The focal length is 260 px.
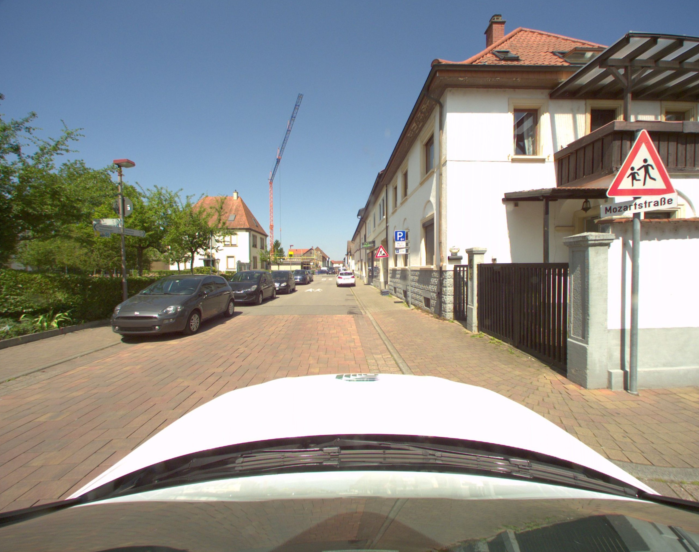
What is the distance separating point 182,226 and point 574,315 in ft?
44.2

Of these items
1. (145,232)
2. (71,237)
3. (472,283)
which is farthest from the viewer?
(145,232)

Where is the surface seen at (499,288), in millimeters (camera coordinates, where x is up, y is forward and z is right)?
(-249, 5219, 3006)

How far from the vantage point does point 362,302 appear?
12916 millimetres

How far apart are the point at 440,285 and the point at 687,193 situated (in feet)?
19.5

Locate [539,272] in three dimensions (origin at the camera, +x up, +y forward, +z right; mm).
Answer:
(52, 4103, 3002)

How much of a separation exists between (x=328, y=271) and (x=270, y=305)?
4575 centimetres

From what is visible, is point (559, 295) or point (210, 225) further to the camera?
point (210, 225)

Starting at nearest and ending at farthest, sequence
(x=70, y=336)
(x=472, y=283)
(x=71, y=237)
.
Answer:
(x=472, y=283)
(x=70, y=336)
(x=71, y=237)

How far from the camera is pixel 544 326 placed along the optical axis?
404 cm

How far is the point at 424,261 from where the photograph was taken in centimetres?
965

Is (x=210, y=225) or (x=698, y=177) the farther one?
(x=210, y=225)

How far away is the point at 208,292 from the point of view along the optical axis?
7486 mm

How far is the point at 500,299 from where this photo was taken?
514 centimetres

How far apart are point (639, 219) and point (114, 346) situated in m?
13.4

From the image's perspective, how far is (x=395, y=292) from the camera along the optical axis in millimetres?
14718

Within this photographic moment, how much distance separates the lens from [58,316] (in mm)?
6585

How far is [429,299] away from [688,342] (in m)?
6.13

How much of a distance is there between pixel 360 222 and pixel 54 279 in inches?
1093

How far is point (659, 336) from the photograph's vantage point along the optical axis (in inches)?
129

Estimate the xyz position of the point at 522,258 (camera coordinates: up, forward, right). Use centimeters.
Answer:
(48, 747, 496)

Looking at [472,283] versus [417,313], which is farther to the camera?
[417,313]

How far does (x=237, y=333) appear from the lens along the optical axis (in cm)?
668
